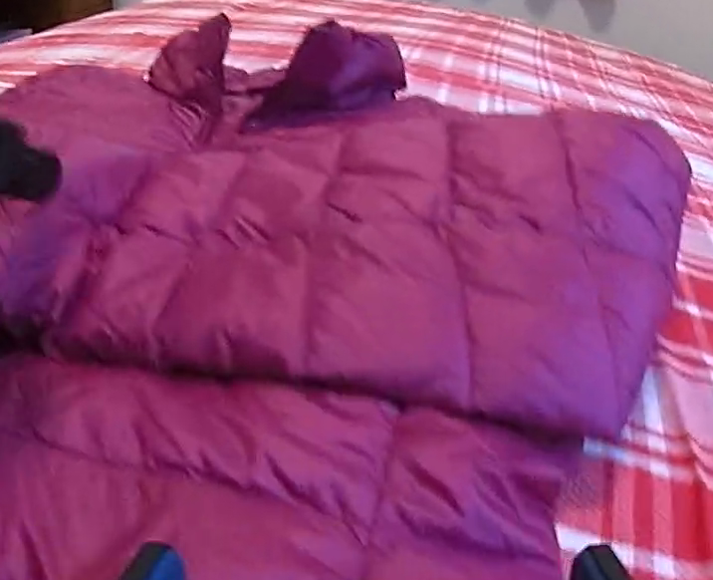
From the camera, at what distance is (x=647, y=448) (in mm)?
180

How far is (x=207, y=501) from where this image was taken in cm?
12.2

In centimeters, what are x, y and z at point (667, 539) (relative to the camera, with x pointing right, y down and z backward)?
(9.0, 6.9, -14.8)

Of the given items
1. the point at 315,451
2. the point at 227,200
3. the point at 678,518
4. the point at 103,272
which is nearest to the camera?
the point at 315,451

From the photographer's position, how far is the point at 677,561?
0.142 meters

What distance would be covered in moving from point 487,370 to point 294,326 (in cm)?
5.4

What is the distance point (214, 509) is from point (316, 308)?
0.228ft

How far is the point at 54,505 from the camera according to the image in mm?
118

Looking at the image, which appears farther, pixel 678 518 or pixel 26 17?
pixel 26 17

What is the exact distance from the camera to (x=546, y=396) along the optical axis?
15.6 cm

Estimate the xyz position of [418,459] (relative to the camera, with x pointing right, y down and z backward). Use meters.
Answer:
(0.014, 0.038, -0.134)

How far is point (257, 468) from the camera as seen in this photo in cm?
13.0

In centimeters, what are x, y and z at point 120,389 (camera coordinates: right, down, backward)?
(-6.2, 2.4, -15.1)

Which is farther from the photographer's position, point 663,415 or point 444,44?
point 444,44

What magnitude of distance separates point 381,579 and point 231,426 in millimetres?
52

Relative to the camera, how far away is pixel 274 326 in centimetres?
16.7

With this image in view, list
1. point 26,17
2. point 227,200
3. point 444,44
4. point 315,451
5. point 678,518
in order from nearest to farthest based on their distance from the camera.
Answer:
point 315,451 < point 678,518 < point 227,200 < point 444,44 < point 26,17

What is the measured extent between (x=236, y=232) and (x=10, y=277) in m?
0.078

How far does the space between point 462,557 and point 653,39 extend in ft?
6.984

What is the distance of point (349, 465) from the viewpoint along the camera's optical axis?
0.132 meters

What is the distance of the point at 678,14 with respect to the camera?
1698mm

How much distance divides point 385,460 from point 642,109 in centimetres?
63.1

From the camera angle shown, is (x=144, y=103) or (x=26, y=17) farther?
(x=26, y=17)
